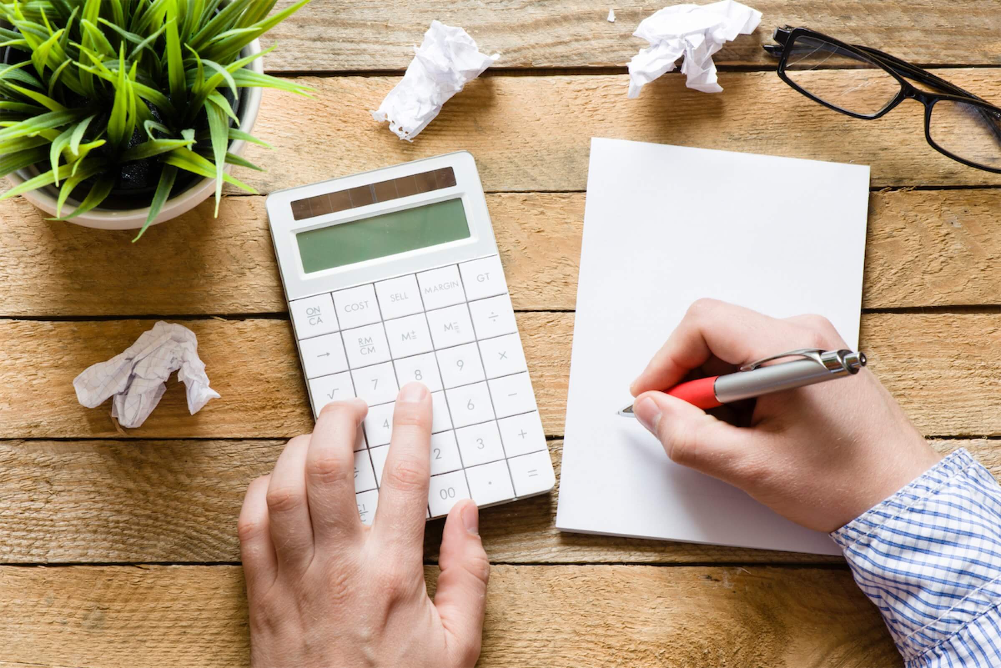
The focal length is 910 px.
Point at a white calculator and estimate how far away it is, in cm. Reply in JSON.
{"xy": [411, 325], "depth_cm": 49.6}
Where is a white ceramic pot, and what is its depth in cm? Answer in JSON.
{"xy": [173, 202], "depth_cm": 42.2}
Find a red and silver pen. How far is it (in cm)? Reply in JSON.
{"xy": [767, 378], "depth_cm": 42.9}
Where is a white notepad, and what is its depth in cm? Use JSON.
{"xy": [650, 291], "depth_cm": 51.4}
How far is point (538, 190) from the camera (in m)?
0.519
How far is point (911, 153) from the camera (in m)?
0.527
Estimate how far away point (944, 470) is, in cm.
47.9
